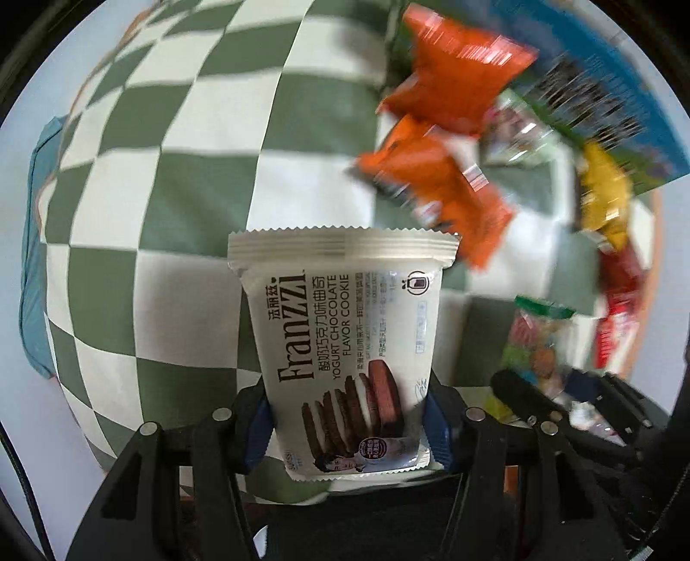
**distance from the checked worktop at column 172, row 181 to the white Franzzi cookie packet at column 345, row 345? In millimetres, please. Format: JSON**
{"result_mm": 177}

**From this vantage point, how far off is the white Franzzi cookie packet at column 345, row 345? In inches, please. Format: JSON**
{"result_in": 3.3}

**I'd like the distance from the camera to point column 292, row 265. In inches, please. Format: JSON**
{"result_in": 3.0}

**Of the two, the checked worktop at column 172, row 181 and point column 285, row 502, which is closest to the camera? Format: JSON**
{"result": "checked worktop at column 172, row 181"}

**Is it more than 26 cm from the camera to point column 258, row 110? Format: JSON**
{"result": false}

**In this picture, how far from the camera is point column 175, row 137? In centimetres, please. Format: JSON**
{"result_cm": 14.9}

